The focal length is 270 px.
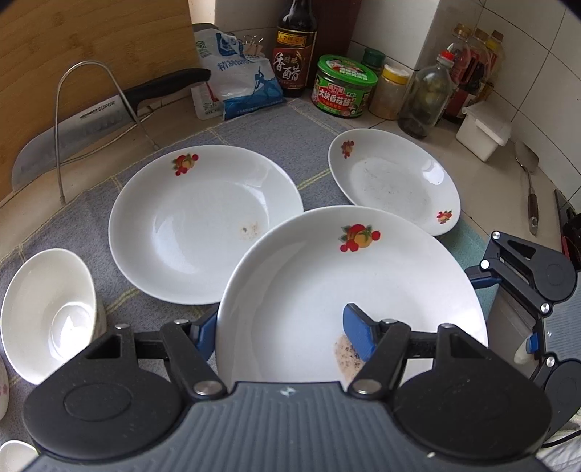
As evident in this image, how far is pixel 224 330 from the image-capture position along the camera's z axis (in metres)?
0.127

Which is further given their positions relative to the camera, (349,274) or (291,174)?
(291,174)

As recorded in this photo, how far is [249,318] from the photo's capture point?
143mm

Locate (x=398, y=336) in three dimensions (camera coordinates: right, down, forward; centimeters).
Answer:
(4.1, 3.4, 9.1)

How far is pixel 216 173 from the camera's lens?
28.7cm

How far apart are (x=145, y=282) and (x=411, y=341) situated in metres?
0.192

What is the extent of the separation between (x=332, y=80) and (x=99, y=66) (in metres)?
0.339

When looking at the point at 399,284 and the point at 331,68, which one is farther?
the point at 331,68

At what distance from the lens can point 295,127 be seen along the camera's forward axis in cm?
37.6

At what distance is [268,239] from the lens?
0.152 meters

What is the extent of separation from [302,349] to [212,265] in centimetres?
12.4

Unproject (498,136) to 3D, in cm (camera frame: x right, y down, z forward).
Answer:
(41.5, -21.1, 37.8)

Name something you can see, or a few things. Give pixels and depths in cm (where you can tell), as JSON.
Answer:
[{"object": "deeper dish", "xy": [392, 185], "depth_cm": 32.9}, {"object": "held plate", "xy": [349, 291], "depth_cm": 17.0}, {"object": "plain bowl", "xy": [47, 316]}, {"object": "cloth", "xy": [291, 131], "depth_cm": 37.1}]

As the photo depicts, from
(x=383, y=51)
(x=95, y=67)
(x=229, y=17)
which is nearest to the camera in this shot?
(x=95, y=67)

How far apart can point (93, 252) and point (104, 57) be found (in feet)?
0.768

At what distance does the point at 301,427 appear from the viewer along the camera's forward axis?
4.8 centimetres

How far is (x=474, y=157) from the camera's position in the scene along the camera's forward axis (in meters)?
0.449

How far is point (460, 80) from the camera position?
1.433 ft
